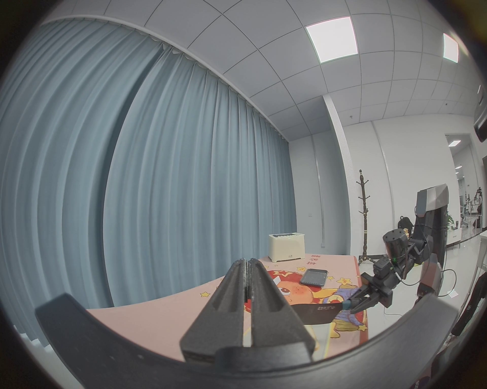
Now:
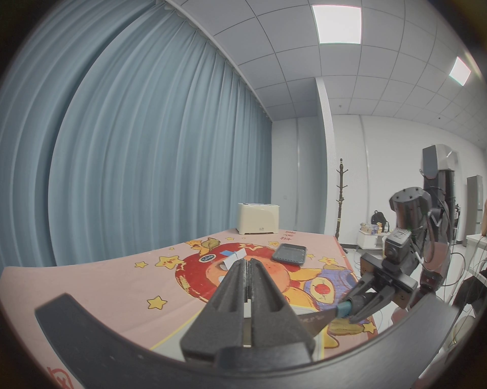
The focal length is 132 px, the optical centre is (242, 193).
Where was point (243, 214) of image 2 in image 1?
[274, 244]
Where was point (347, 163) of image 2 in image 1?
[366, 173]
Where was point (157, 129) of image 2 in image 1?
[191, 174]
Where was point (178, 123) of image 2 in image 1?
[208, 165]
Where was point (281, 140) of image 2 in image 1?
[299, 159]
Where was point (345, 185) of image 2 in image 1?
[368, 196]
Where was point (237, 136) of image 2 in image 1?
[258, 165]
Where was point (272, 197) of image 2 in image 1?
[297, 216]
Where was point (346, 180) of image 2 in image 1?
[367, 190]
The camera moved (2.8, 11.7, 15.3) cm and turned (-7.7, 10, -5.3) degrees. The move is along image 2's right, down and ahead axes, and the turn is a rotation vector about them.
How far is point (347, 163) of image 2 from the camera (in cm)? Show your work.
In image 1: (366, 173)
Lens distortion: too large to triangulate
Estimated depth ~ 216.6 cm
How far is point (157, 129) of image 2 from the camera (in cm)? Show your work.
In image 1: (191, 174)
Lens distortion: too large to triangulate
Estimated depth ~ 78.6 cm
